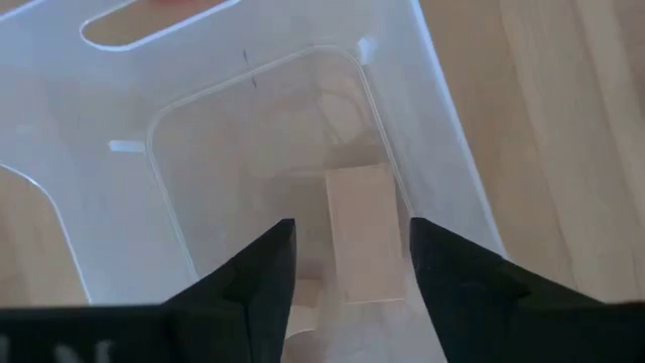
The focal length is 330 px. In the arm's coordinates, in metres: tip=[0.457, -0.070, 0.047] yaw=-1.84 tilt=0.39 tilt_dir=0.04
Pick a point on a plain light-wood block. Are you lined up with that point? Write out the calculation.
Plain light-wood block: pixel (365, 237)
Going straight down, the gripper lands at: (356, 221)
Error right in the image ≈ 0.004 m
Error up in the image ≈ -0.007 m
Image right, in the arm's axes = (cos(yaw), sin(yaw)) = (cos(-1.84), sin(-1.84)) = (-0.266, -0.964)
Image up, in the arm's axes = (-sin(yaw), cos(yaw)) = (0.964, -0.266)
Move = error right × image right + error up × image up = 0.004 × (-0.266, -0.964) + (-0.007) × (0.964, -0.266) = (-0.008, -0.002) m
Goal = tip + move = (0.457, -0.070) + (-0.008, -0.002) = (0.449, -0.072) m
Distance to move = √((-0.008)² + (-0.002)²) = 0.008 m
Lined up (within 0.02 m)? 0.008 < 0.02, so yes
